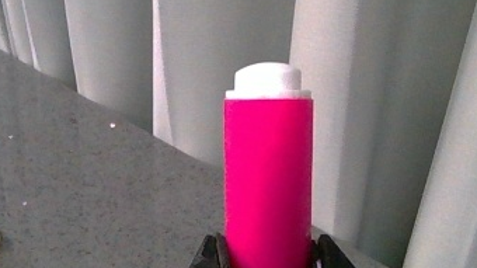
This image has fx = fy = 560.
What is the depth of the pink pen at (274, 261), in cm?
8.7
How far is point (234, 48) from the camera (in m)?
0.451
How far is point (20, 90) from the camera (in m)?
0.634
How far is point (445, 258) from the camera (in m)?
0.364
